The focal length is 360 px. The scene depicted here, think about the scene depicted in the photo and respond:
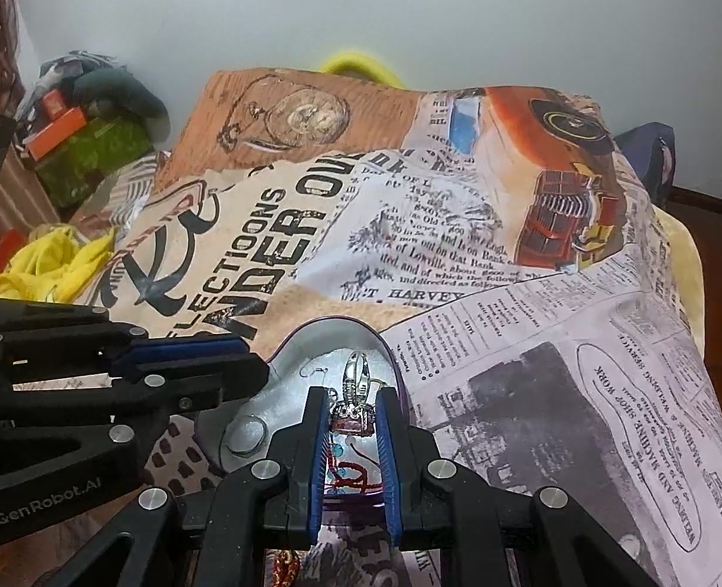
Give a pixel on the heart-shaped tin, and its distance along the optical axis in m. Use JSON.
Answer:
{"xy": [293, 345], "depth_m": 0.185}

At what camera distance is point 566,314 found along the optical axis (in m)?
0.20

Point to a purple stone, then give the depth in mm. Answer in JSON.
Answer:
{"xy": [355, 413], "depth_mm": 154}

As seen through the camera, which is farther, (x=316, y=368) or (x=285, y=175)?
(x=285, y=175)

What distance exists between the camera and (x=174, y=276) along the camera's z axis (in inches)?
10.63

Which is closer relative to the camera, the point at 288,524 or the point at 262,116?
the point at 288,524

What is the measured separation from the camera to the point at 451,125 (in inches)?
21.66

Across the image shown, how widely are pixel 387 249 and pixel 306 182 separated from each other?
0.374 feet

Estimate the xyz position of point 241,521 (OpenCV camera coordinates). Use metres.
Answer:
(-0.023, 0.044, 0.058)

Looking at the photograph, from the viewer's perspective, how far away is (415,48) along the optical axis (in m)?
1.06

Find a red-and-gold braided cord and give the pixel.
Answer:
(282, 581)

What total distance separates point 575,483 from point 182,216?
0.36 metres

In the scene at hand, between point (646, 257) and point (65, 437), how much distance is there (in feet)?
1.32

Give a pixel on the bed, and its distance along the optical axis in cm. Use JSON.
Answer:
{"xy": [565, 392], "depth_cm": 16.1}

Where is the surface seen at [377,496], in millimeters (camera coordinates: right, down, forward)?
(7, 74, 118)

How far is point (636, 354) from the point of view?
0.17 meters

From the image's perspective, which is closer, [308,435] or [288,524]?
[288,524]

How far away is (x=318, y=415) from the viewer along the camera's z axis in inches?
3.94

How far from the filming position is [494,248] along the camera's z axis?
0.878 ft

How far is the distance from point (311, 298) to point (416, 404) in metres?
0.10

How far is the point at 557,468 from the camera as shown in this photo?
0.13m
